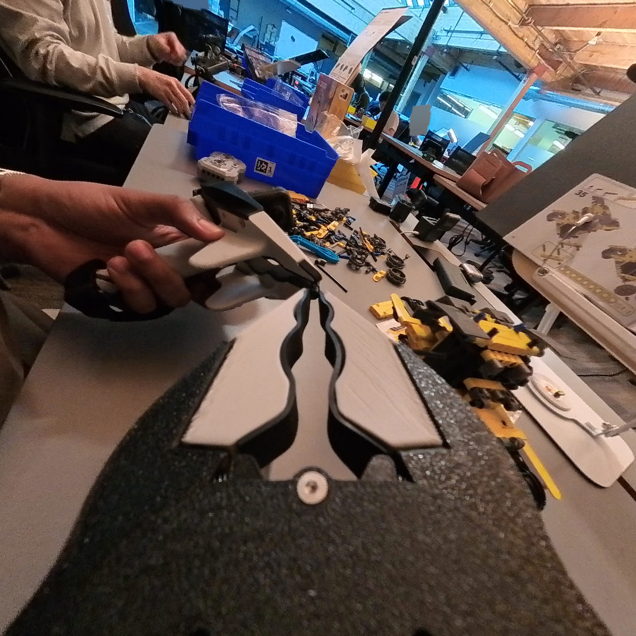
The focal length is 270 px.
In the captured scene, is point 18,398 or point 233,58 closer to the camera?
point 18,398

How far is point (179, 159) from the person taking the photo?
0.493 metres

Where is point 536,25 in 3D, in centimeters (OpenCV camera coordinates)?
(395.1, -530.8, 483.4)

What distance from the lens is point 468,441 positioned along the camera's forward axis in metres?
0.064

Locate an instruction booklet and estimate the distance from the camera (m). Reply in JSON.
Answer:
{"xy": [585, 234], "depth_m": 0.337}

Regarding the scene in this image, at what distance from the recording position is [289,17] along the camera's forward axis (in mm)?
4905

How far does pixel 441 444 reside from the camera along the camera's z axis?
0.210ft

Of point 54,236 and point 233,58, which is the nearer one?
point 54,236

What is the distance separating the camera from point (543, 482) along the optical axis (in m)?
0.184

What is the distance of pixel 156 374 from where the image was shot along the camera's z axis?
0.205 metres

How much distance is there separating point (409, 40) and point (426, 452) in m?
7.327

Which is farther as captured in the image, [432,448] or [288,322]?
[288,322]

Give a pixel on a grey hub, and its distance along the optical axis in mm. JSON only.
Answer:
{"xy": [222, 167], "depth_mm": 456}

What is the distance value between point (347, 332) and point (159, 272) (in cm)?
14.4

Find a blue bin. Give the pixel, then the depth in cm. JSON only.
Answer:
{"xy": [261, 148], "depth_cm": 52.7}

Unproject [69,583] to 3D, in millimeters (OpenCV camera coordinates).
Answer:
(-41, 43, 43)

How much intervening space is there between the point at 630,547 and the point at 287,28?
740.5 cm

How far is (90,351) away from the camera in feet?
0.651

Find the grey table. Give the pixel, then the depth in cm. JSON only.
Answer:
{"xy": [120, 361], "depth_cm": 20.2}

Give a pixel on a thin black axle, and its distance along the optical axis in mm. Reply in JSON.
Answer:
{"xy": [333, 279], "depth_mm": 405}

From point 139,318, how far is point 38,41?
0.948 m

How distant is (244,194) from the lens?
7.24 inches
